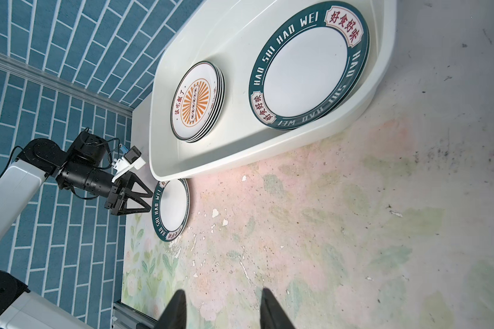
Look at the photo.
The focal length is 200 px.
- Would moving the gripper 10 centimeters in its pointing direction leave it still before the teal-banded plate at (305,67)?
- Yes
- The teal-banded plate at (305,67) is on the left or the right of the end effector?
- Right
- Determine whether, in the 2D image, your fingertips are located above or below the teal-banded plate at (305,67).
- Below
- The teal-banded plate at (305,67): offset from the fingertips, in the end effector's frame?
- Right 14.2 centimeters / up 10.1 centimeters / forward 29.9 centimeters
